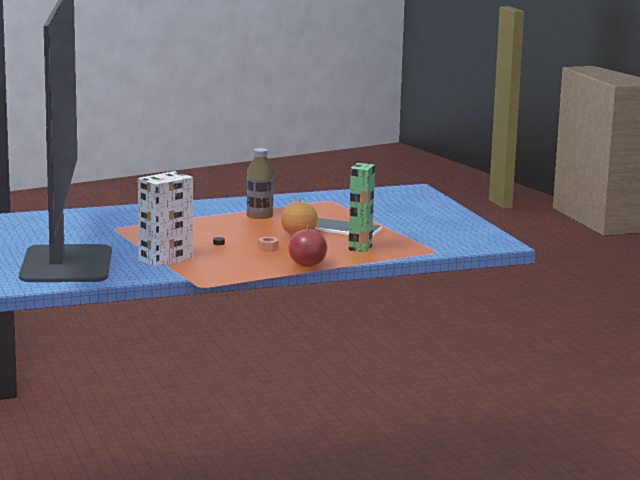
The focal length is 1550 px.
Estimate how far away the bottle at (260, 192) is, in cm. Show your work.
True span ≈ 15.4 cm
Edges: (260, 148), (260, 218)
Span in pixels = 218 − 148 = 70 px
Depth = focal length × true span ÷ span in pixels = 1550 × 15.4 ÷ 70 = 341.0 cm
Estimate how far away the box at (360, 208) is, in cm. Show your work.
True span ≈ 18.2 cm
Edges: (360, 251), (362, 163)
Span in pixels = √((362 − 360)² + (251 − 163)²) = 88 px
Depth = focal length × true span ÷ span in pixels = 1550 × 18.2 ÷ 88 = 320.6 cm
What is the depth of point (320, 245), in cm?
305.2
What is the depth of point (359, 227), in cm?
317.0
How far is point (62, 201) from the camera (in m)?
2.901
